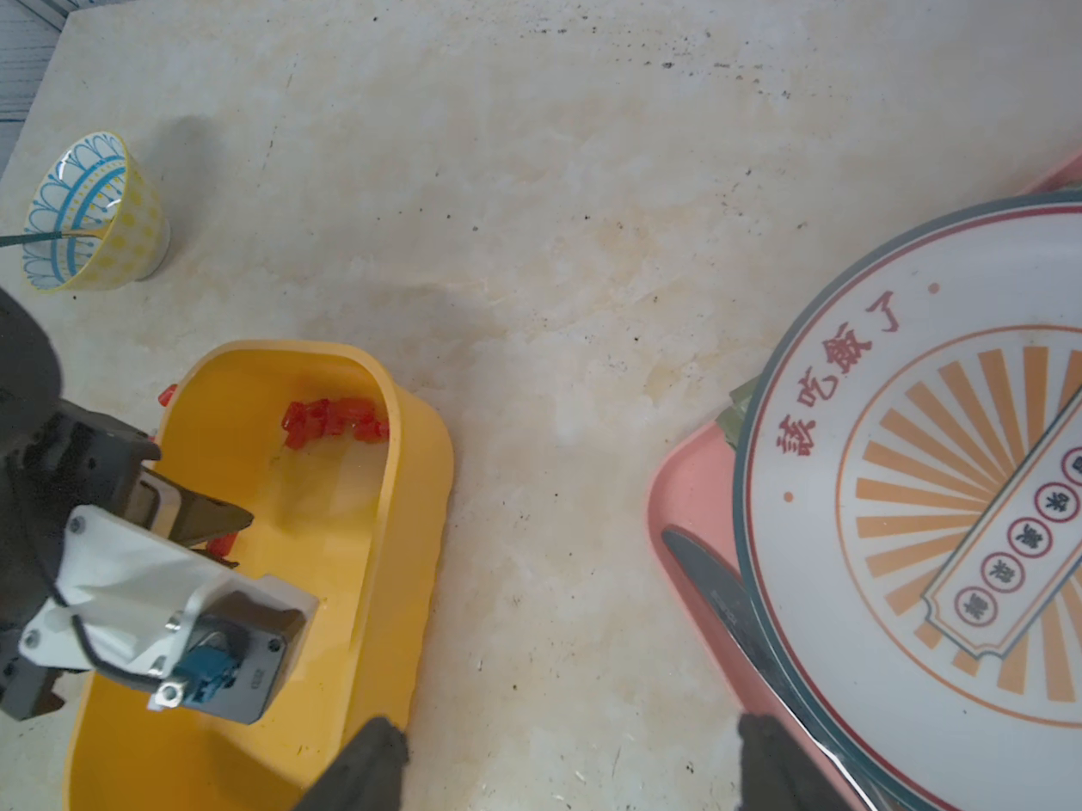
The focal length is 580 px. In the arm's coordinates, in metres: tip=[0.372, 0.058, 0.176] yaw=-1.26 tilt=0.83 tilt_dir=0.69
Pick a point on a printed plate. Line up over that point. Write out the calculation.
Printed plate: pixel (1055, 531)
Where the gripper would land: (725, 640)
Error right in the image ≈ 0.116 m
Error up in the image ≈ 0.038 m
Image right, in the arm's axes = (cos(yaw), sin(yaw)) = (cos(-1.26), sin(-1.26)) = (0.306, -0.952)
Image up, in the arm's axes = (-sin(yaw), cos(yaw)) = (0.952, 0.306)
Move = error right · image right + error up · image up = 0.116 · (0.306, -0.952) + 0.038 · (0.952, 0.306) = (0.072, -0.099) m
New position = tip + move = (0.372, 0.058) + (0.072, -0.099) = (0.444, -0.041) m
Distance to move = √(0.072² + (-0.099)²) = 0.122 m
Lined up before the move (within 0.02 m)? 0.122 ≥ 0.02, so no
